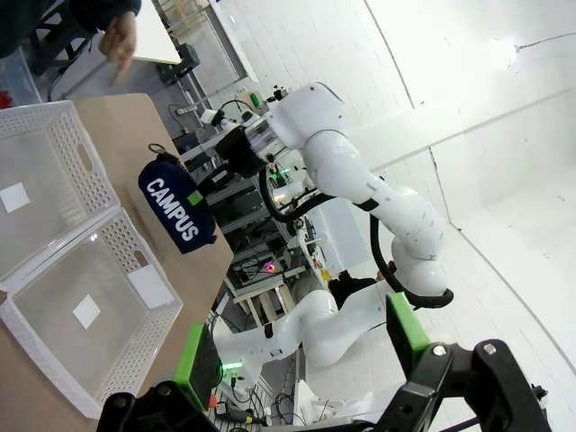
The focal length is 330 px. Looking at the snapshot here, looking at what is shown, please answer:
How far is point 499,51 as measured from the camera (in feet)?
9.011

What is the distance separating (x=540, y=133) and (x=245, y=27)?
368.3 centimetres

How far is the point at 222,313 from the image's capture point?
2.590 meters

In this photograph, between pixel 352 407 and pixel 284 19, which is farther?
pixel 284 19

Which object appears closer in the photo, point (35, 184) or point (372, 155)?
point (35, 184)

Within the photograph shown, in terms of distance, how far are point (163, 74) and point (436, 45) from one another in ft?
9.638

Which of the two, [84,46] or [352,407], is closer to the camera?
[352,407]

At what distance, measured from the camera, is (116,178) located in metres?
0.625

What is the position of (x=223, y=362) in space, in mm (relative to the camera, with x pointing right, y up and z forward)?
(-197, -423, 910)

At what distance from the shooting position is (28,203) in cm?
37.8

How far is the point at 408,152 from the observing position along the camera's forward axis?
3.395 m

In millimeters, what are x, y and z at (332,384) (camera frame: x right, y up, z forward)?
(350, -1310, 2392)

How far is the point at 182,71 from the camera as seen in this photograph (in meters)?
2.956

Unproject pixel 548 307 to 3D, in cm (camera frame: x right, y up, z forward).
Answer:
(176.8, -58.3, 166.5)

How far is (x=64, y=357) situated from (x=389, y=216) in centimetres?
57.5

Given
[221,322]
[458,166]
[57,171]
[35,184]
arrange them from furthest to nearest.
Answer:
[458,166], [221,322], [57,171], [35,184]

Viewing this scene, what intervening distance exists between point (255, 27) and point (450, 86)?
2.210m

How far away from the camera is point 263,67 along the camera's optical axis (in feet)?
10.592

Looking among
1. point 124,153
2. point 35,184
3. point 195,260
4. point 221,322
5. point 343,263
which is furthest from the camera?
point 343,263

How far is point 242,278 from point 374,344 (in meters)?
1.314

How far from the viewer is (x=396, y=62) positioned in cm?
304.8

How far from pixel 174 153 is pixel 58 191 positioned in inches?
20.01

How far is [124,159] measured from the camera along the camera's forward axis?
67.2 centimetres
